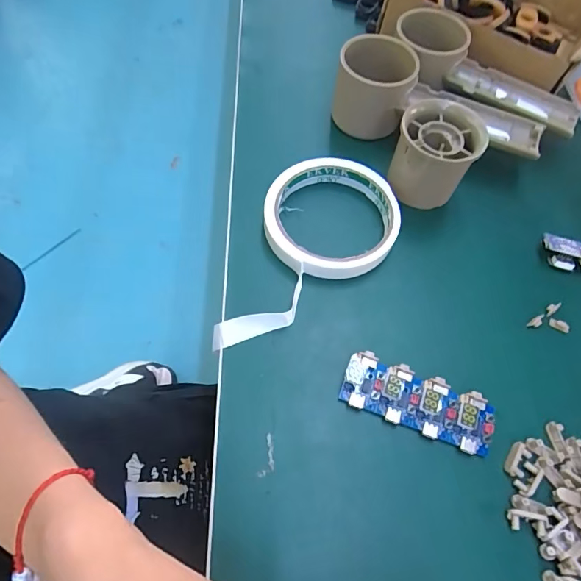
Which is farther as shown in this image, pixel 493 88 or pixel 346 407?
pixel 493 88

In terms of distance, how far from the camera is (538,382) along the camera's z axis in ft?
0.864

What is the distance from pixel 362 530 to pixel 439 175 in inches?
9.18

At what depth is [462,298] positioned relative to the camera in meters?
0.284

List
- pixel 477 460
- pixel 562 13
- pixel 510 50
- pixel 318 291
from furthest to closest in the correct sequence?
pixel 562 13, pixel 510 50, pixel 318 291, pixel 477 460

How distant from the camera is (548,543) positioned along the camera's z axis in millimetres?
215

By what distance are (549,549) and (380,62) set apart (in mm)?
315

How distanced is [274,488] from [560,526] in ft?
0.486

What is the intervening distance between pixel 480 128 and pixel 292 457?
0.778 feet

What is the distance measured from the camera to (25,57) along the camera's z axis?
141.1 cm

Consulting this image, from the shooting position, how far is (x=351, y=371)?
24.8 cm

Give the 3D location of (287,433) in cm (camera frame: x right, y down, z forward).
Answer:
(-0.2, 8.0, 23.9)

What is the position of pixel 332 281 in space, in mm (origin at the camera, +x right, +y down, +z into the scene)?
(28, -6, 286)

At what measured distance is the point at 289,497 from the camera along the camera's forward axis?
22.5 centimetres

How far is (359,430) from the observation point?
0.798ft

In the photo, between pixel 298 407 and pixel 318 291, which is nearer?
pixel 298 407

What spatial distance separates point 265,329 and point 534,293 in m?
0.182

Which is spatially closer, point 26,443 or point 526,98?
point 26,443

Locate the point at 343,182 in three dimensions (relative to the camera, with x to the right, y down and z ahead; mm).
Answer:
(40, -81, 322)

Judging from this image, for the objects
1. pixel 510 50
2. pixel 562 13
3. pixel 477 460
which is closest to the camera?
pixel 477 460

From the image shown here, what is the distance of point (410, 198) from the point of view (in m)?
0.327

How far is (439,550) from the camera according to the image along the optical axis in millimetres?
219

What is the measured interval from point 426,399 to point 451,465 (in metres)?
0.039
